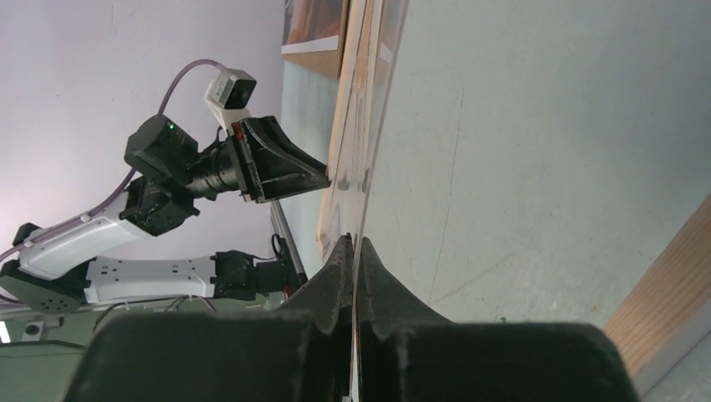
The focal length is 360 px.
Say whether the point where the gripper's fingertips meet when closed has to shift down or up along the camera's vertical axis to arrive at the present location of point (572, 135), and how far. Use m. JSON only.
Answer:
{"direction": "up", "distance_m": 0.045}

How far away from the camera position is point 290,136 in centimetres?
72.7

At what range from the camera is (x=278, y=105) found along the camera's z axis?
34.97 inches

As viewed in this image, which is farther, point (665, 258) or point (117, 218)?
point (117, 218)

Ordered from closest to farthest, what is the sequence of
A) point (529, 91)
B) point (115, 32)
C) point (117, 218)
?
point (529, 91) → point (117, 218) → point (115, 32)

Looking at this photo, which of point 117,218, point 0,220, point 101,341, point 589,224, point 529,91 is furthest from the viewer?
point 0,220

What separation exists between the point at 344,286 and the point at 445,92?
0.182 meters

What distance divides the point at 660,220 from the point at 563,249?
0.040 m

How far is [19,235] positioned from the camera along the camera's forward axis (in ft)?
1.698

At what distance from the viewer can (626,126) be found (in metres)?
0.131

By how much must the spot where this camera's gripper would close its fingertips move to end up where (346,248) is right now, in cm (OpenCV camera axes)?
(-0.2, -0.1, -2.6)

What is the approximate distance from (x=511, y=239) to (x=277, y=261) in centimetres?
58.7

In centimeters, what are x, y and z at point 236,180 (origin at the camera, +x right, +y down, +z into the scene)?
(-14.9, -2.5, 43.8)

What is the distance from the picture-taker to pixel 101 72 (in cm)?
74.1

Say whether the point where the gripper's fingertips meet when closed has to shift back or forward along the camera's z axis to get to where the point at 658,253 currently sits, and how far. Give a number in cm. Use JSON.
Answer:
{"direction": "back", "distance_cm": 2.8}

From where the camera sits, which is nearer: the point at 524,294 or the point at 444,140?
the point at 524,294

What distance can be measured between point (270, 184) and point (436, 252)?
246 millimetres

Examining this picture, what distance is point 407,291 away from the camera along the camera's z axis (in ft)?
0.293

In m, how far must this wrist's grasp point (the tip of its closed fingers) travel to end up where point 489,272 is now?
0.092

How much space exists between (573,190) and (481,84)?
0.274ft

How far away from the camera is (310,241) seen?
58.8cm

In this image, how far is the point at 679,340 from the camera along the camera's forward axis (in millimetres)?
116

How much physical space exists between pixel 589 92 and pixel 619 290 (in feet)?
0.256

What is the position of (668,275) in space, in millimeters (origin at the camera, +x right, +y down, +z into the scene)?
(103, 25, 119)

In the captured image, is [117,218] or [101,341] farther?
[117,218]

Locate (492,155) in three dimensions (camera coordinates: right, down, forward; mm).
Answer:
(73, -25, 197)

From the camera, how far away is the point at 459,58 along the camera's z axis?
0.221m
